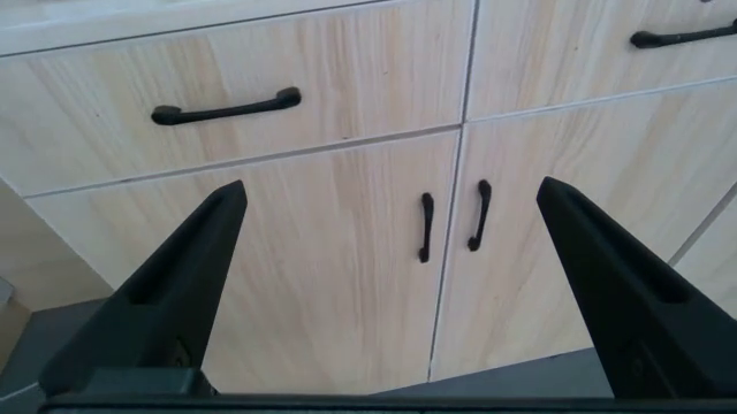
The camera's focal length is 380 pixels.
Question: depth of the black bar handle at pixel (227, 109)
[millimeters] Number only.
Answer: 326

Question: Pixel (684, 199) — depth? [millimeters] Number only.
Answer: 636

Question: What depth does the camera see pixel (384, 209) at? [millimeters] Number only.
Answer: 481

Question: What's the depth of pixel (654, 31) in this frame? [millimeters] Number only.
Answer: 388

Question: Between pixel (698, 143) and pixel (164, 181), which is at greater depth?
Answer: pixel (698, 143)

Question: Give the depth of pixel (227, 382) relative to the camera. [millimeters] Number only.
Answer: 776

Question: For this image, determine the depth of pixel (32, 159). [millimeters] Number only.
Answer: 338

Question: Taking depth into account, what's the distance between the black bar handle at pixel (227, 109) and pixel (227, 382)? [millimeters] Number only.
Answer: 653

